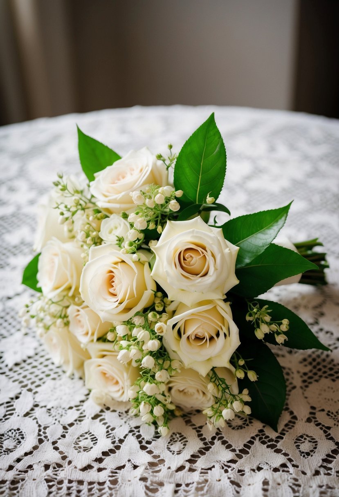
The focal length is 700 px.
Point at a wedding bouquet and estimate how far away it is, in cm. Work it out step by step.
Position in the image: (165, 285)
Opposite edges: (61, 173), (279, 412)
Span in the image = √((279 - 61)² + (412 - 173)²) = 323 px
Real span ≈ 23.5 cm
Distance = focal length · real span / span in the image = 700 · 23.5 / 323 = 50.9 cm
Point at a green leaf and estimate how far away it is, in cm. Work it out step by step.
Position in the image: (265, 382)
Opposite edges: (254, 341), (275, 430)
Span in the image = √((275 - 254)² + (430 - 341)²) = 91 px
Real span ≈ 6.8 cm
Distance = focal length · real span / span in the image = 700 · 6.8 / 91 = 52.3 cm
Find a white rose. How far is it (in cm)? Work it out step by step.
Position in the image: (194, 261)
Opposite edges: (162, 232), (226, 291)
Span in the image = √((226 - 162)² + (291 - 232)²) = 87 px
Real span ≈ 5.8 cm
Distance = focal length · real span / span in the image = 700 · 5.8 / 87 = 46.7 cm
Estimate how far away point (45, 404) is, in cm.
54.5
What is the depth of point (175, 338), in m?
0.48
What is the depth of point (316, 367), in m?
0.57
